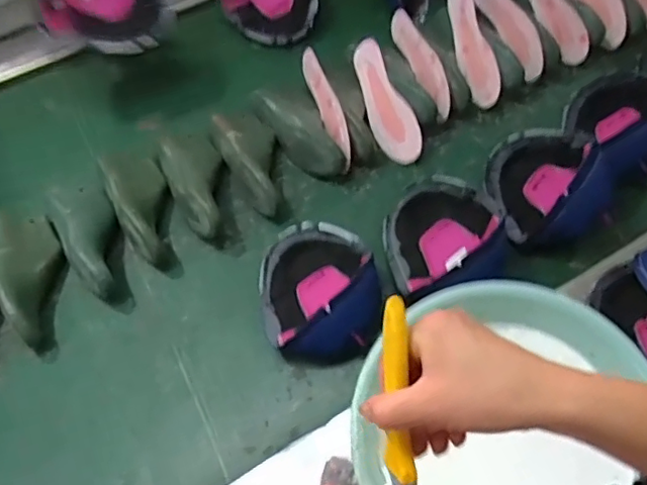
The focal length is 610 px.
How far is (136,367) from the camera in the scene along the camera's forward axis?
0.799 m

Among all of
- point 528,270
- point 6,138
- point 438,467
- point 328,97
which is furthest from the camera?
point 6,138

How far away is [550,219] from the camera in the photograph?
0.804 m

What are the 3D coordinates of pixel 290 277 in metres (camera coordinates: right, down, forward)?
(-0.044, 0.047, 0.818)

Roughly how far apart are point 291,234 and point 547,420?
0.553 m

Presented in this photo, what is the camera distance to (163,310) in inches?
32.87

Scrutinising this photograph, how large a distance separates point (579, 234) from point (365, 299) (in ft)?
1.021

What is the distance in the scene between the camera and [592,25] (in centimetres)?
94.5

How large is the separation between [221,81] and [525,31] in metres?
0.497

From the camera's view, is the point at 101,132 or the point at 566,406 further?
the point at 101,132

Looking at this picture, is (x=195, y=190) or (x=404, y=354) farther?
(x=195, y=190)

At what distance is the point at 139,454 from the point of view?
74.0cm

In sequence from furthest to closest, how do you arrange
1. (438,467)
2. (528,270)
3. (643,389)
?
(528,270)
(438,467)
(643,389)

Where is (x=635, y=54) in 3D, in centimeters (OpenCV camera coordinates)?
(49.2, -29.8, 93.6)

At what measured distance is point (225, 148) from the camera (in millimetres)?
902

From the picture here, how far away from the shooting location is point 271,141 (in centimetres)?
92.9

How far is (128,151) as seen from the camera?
3.116 ft

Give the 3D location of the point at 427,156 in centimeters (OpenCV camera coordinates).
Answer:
(16.0, -13.3, 93.0)

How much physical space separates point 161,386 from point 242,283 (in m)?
0.168

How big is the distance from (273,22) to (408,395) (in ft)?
2.770

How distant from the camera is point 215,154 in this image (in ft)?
3.000

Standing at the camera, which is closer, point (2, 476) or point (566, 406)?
point (566, 406)

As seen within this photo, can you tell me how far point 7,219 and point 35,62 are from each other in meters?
0.294
